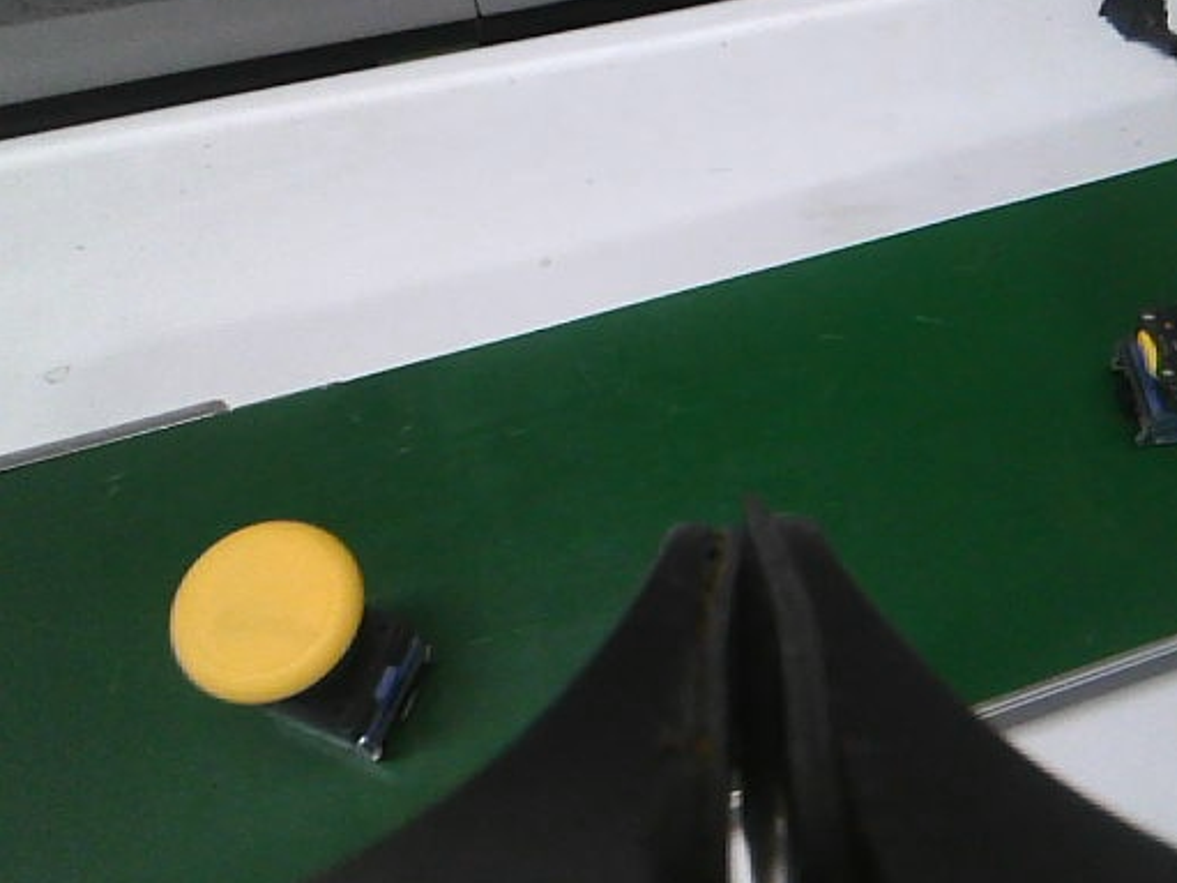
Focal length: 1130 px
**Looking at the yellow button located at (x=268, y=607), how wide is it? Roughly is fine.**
approximately 0.04 meters

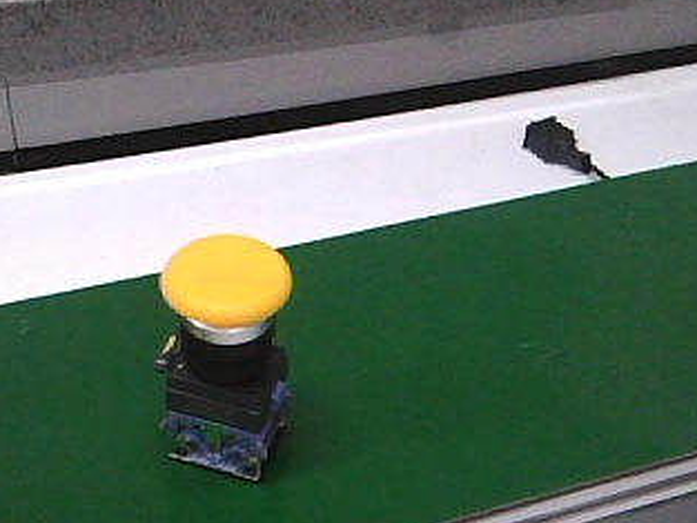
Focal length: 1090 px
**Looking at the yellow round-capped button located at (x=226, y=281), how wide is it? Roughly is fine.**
approximately 0.04 meters

